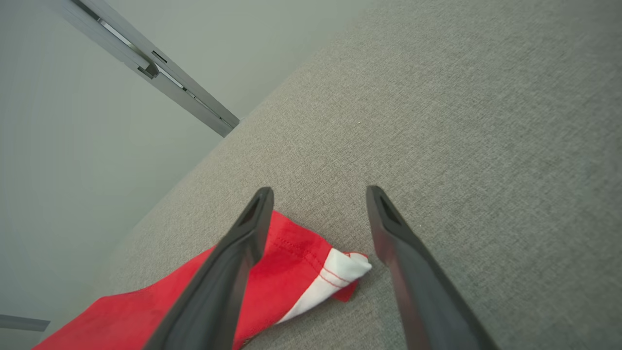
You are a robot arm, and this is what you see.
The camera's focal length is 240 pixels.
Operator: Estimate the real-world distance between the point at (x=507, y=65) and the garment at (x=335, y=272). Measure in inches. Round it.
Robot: 7 in.
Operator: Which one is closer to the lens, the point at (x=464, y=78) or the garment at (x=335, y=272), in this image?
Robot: The garment at (x=335, y=272).
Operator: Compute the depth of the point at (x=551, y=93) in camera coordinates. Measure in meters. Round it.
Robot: 0.14 m.
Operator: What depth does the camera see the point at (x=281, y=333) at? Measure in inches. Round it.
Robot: 6 in.
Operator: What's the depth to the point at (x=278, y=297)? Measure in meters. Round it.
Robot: 0.16 m.
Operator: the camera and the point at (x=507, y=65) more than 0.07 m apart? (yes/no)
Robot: Yes.
